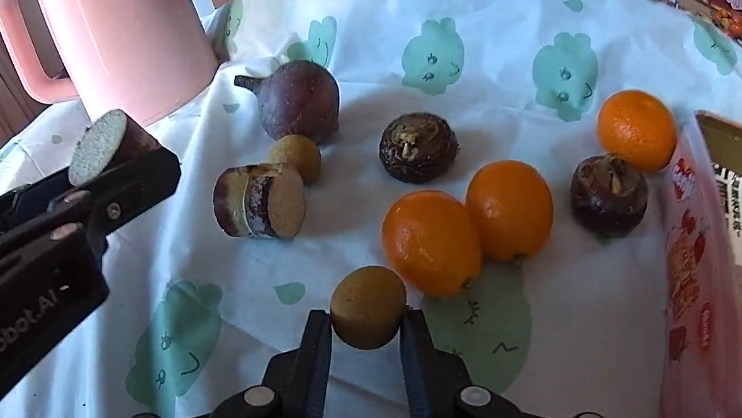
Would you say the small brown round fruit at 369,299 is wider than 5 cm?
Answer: no
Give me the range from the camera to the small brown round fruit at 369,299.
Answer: It's about 112 mm away.
